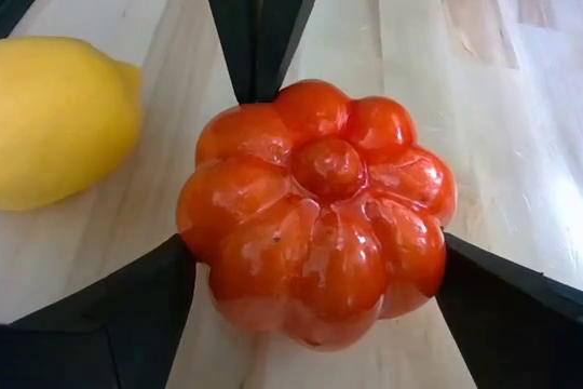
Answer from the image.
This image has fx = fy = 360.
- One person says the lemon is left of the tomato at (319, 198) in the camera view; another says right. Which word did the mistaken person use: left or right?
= right
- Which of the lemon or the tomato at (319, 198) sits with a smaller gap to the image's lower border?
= the tomato
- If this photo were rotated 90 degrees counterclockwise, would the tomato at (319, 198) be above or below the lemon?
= above
